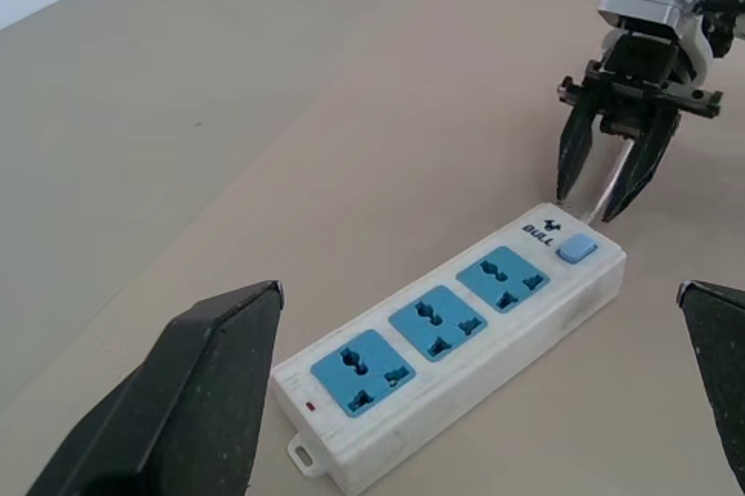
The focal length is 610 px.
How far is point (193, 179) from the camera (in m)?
0.437
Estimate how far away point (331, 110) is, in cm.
50.0
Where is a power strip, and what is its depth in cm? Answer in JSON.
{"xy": [393, 377], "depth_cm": 26.8}
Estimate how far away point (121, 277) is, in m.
0.364
